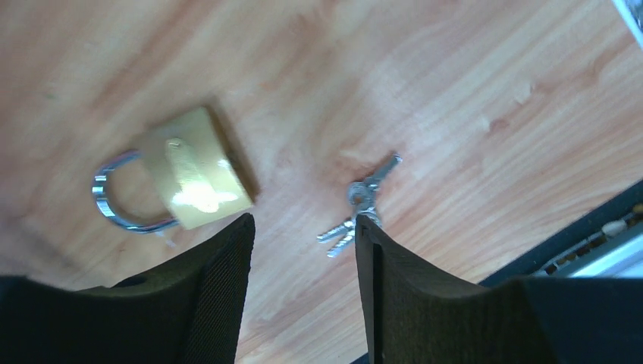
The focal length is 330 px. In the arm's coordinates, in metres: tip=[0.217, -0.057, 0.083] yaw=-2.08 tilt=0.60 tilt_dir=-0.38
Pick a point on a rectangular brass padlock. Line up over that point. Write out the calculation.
Rectangular brass padlock: pixel (180, 151)
Spot straight below the gripper: (317, 183)
Error right in the image ≈ -0.080 m
Error up in the image ≈ 0.023 m
Image right, in the arm's axes = (cos(yaw), sin(yaw)) = (cos(-2.08), sin(-2.08)) = (-0.487, -0.873)
Image up, in the arm's axes = (-sin(yaw), cos(yaw)) = (0.873, -0.487)
Move = error right × image right + error up × image up = -0.080 × (-0.487, -0.873) + 0.023 × (0.873, -0.487) = (0.059, 0.059) m
New position = tip + move = (0.217, -0.057) + (0.059, 0.059) = (0.276, 0.002) m
Length of the move = √(0.059² + 0.059²) = 0.083 m
Lined up before moving (within 0.02 m)? 0.083 ≥ 0.02, so no
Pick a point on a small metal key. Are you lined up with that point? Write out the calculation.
Small metal key: pixel (362, 189)
Spot straight below the gripper: (317, 183)
Error right in the image ≈ 0.029 m
Error up in the image ≈ -0.003 m
Image right, in the arm's axes = (cos(yaw), sin(yaw)) = (cos(-2.08), sin(-2.08)) = (-0.487, -0.873)
Image up, in the arm's axes = (-sin(yaw), cos(yaw)) = (0.873, -0.487)
Move = error right × image right + error up × image up = 0.029 × (-0.487, -0.873) + (-0.003) × (0.873, -0.487) = (-0.017, -0.024) m
New position = tip + move = (0.217, -0.057) + (-0.017, -0.024) = (0.200, -0.081) m
Length of the move = √((-0.017)² + (-0.024)²) = 0.029 m
Lined up (within 0.02 m)? 0.029 ≥ 0.02, so no
